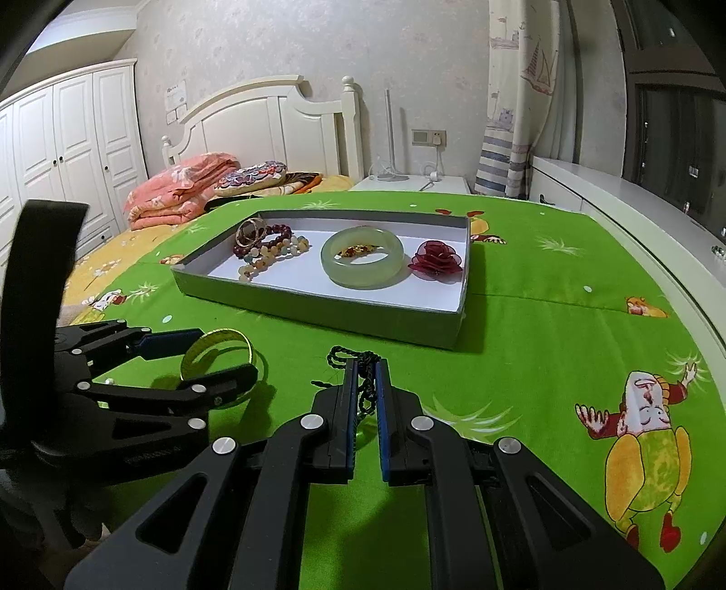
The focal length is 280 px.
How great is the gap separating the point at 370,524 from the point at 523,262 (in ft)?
0.887

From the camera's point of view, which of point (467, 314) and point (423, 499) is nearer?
point (423, 499)

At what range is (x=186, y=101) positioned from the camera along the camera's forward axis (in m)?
1.302

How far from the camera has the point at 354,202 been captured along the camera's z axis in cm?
46.0

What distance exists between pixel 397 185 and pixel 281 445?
1214 mm

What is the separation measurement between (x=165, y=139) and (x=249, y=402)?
2.361m

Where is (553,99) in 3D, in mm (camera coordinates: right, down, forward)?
(587, -625, 549)

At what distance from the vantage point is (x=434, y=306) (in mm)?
214

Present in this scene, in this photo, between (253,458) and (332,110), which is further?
(332,110)

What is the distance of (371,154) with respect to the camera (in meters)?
1.322

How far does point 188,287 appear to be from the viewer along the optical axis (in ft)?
0.829

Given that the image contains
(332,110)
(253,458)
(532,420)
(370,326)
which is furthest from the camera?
(332,110)

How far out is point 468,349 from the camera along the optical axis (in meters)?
0.177

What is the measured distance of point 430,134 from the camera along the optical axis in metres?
1.185

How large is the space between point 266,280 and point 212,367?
0.113 m

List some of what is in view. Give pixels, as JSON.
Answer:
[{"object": "pendant cord", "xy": [368, 358]}]

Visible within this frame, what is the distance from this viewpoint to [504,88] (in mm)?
731

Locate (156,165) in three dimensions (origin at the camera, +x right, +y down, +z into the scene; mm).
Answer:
(-1760, -1132, 1671)
